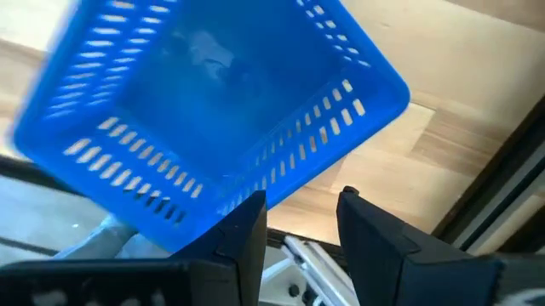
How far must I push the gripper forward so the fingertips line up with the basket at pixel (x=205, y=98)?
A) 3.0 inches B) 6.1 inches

A) 3.0 inches

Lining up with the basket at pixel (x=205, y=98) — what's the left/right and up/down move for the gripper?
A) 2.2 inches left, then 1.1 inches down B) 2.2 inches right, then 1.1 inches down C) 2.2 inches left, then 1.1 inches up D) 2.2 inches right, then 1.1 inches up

C) 2.2 inches left, then 1.1 inches up

